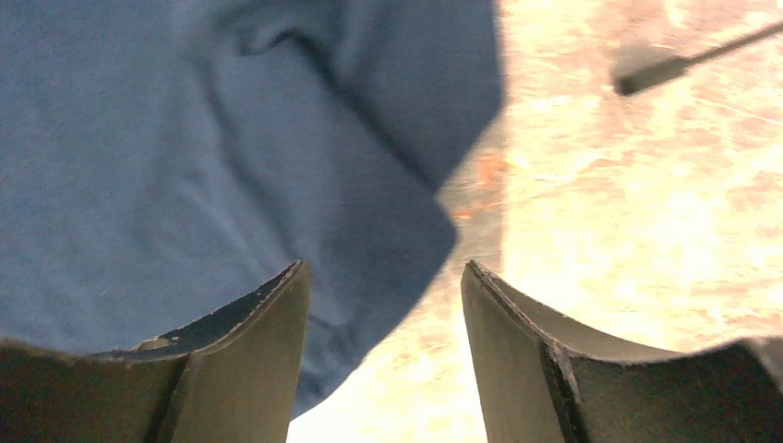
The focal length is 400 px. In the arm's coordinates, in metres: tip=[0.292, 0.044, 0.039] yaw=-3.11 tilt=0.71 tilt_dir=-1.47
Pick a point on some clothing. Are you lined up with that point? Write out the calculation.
Clothing: pixel (237, 134)
Going straight down, the gripper lands at: (389, 248)
Offset right in the picture: about -0.065 m
Offset up in the picture: about 0.050 m
Picture right, in the arm's axes = (cos(yaw), sin(yaw)) = (cos(-3.11), sin(-3.11)) = (-1.000, -0.032)
Picture up, in the arm's axes = (-sin(yaw), cos(yaw)) = (0.032, -1.000)
Move = offset right * picture right + offset up * picture up = -0.065 * (-1.000, -0.032) + 0.050 * (0.032, -1.000) = (0.067, -0.048) m
Goal = tip + move = (0.292, 0.044) + (0.067, -0.048) = (0.359, -0.004) m
Length of the move = sqrt(0.067^2 + (-0.048)^2) = 0.082 m
Lined up (within 0.02 m)? 0.082 >= 0.02, so no
